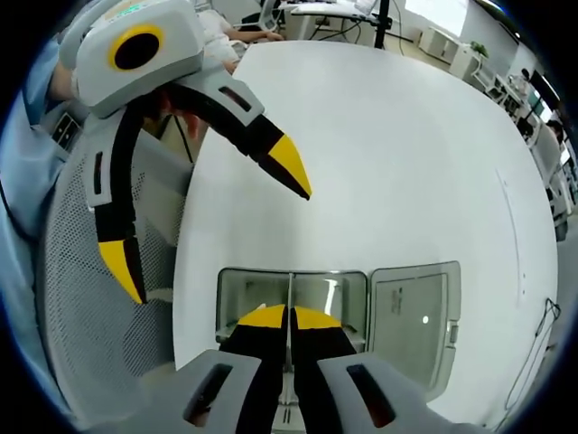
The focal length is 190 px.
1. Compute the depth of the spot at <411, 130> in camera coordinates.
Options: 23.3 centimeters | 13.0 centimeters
23.3 centimeters
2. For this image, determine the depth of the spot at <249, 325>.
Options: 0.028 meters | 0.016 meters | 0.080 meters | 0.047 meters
0.080 meters
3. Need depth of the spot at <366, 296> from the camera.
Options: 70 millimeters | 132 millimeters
132 millimeters
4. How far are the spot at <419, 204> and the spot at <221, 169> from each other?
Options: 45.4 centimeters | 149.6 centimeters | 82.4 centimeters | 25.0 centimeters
25.0 centimeters
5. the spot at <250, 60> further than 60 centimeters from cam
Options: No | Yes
No
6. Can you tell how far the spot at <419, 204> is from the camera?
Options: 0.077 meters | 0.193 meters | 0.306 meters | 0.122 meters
0.193 meters
